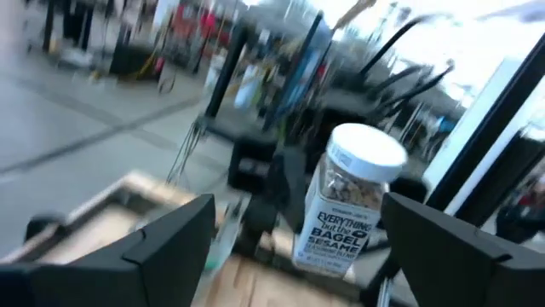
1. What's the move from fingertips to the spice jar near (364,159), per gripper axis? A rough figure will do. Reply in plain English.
From the current fingertip position, the spice jar near (364,159) is reached by moving 4cm to the right, 0cm up and 4cm forward.
